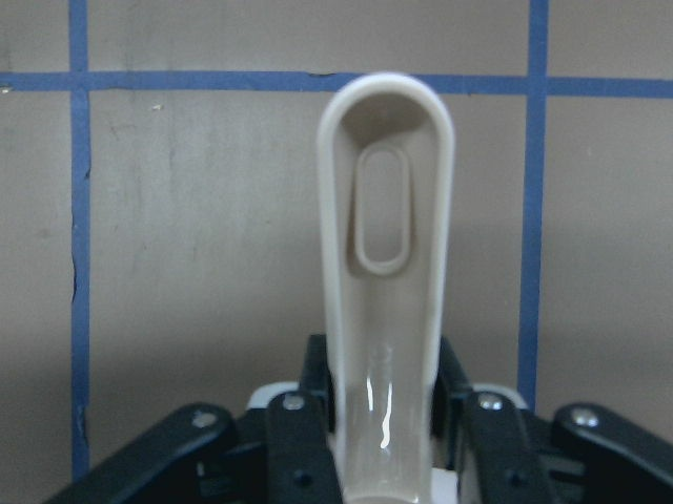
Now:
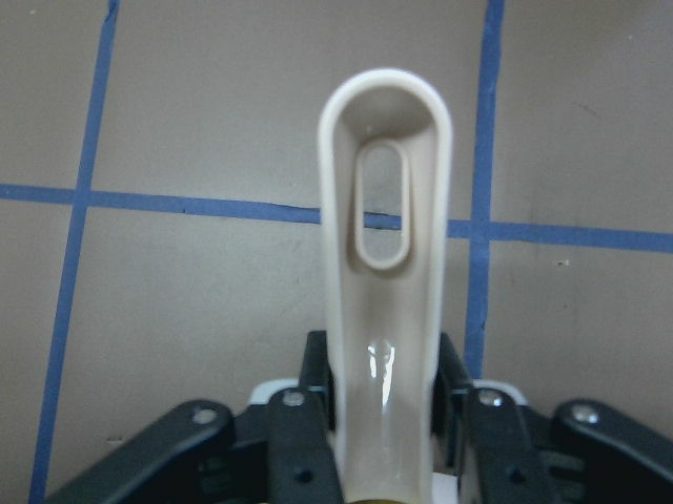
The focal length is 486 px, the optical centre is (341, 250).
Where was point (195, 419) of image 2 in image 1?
on the gripper
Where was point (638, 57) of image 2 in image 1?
out of view
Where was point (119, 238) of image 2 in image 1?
out of view
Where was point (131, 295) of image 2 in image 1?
out of view
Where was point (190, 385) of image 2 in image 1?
out of view
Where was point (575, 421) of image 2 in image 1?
on the gripper
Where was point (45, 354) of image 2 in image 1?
out of view
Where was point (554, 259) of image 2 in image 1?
[151, 105]
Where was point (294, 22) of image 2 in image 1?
out of view
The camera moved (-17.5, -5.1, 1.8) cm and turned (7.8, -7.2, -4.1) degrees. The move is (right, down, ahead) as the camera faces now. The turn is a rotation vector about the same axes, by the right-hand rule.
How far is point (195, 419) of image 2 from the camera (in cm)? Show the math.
In image 1: it moves with the camera, so can't triangulate
Depth by eye ≈ 9.9 cm
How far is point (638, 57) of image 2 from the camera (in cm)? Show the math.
In image 1: out of view, so can't triangulate
Depth by eye ≈ 26.6 cm
